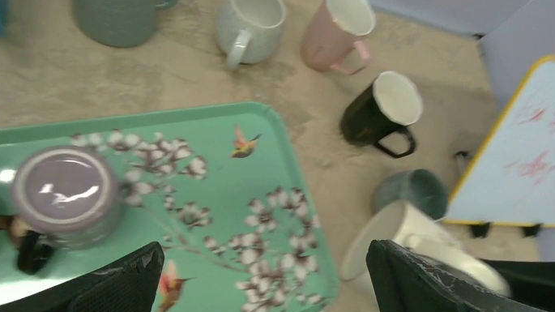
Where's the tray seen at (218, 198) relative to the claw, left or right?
left
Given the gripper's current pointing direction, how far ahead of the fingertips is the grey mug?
349 mm
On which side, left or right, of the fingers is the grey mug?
left
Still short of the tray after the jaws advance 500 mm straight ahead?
nope
